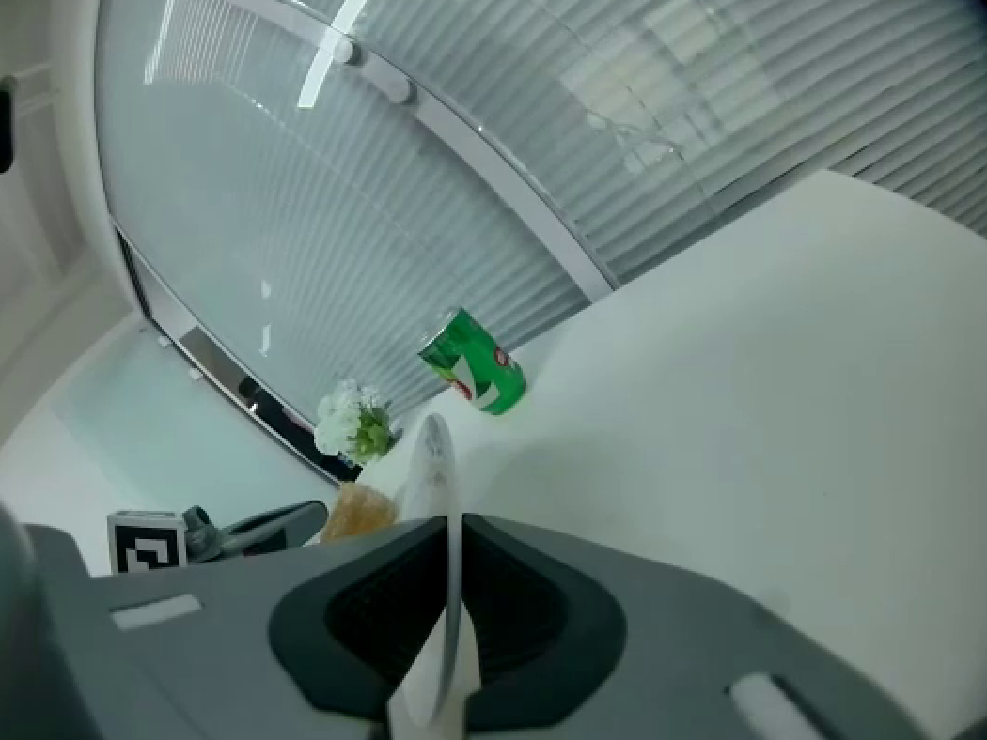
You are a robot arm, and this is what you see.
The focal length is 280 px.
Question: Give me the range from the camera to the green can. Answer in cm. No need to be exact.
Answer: 26

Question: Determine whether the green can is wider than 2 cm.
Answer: Yes

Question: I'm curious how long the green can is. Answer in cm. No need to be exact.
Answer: 11

